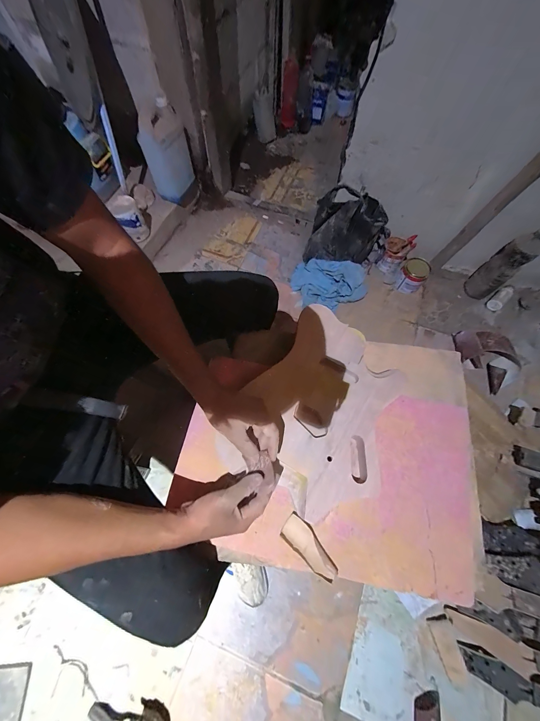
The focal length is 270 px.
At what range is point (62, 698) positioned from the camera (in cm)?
66.5

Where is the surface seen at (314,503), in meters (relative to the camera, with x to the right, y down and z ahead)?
(0.074, 0.240, 0.451)

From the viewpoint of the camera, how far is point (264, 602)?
756 mm

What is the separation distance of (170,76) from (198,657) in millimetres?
1759

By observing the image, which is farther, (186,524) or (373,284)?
(373,284)

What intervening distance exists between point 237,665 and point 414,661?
0.468m

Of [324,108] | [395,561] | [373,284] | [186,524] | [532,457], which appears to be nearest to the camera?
[186,524]

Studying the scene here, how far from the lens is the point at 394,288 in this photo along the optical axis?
115.8cm

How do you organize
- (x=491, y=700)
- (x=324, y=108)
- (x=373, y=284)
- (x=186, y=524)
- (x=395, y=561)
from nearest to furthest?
(x=186, y=524), (x=395, y=561), (x=491, y=700), (x=373, y=284), (x=324, y=108)

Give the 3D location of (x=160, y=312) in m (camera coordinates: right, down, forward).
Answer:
(-0.145, -0.063, 0.356)

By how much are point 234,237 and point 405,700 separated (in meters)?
1.651

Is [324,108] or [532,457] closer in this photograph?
[532,457]

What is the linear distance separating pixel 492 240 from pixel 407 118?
21.90 inches

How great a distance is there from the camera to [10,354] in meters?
0.288

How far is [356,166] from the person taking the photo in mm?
1012

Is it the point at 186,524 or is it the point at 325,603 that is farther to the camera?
the point at 325,603

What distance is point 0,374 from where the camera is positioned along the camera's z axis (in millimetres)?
289

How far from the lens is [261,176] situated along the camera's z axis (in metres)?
1.410

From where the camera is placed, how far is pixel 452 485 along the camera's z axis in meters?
0.498

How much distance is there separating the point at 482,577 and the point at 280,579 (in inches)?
20.59

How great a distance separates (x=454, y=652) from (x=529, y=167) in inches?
53.47

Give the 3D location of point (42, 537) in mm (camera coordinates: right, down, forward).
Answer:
(-240, 187, 285)

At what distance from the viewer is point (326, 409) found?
504mm
